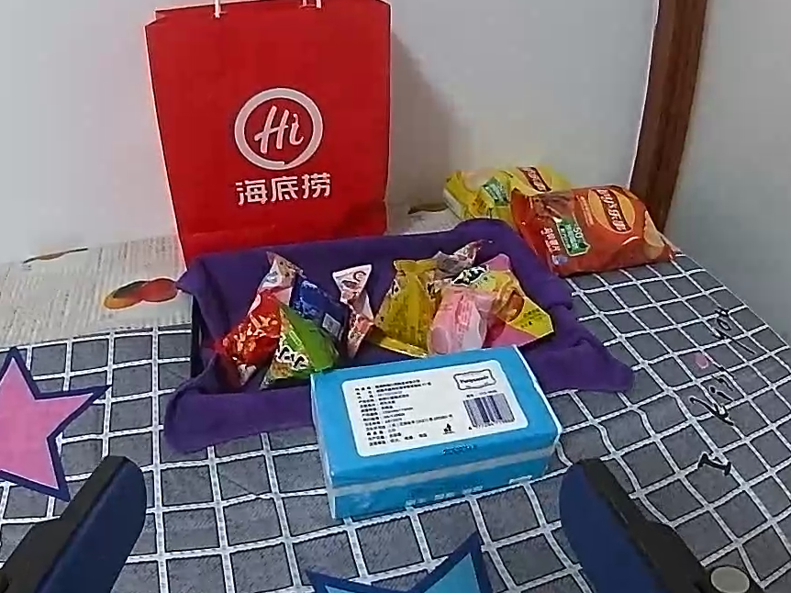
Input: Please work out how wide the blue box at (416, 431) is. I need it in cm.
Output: To fit around the blue box at (416, 431), the fingers should spread 9.7 centimeters.
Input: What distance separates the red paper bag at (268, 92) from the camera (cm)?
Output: The z-distance from the camera to the red paper bag at (268, 92) is 48.9 centimeters.
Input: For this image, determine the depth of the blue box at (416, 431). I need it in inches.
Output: Looking through the camera, the blue box at (416, 431) is about 13.7 inches away.
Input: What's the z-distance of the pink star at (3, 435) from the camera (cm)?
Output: From the lens, the pink star at (3, 435) is about 40.1 centimeters away.
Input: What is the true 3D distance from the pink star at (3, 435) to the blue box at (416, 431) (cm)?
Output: Going straight from the pink star at (3, 435) to the blue box at (416, 431) covers 33.9 centimeters.
